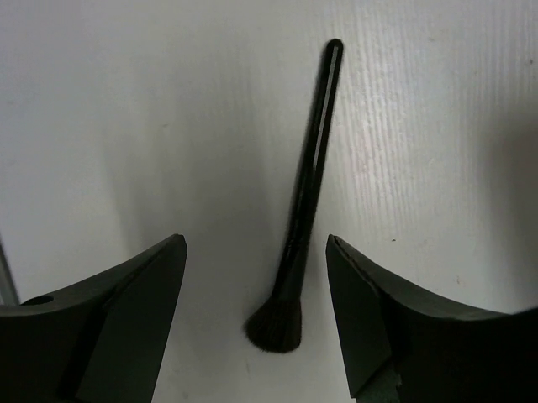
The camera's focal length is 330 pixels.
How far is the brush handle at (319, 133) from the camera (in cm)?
19.3
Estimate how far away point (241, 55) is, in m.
0.188
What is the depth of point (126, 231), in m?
0.216
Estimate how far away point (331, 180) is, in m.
0.196
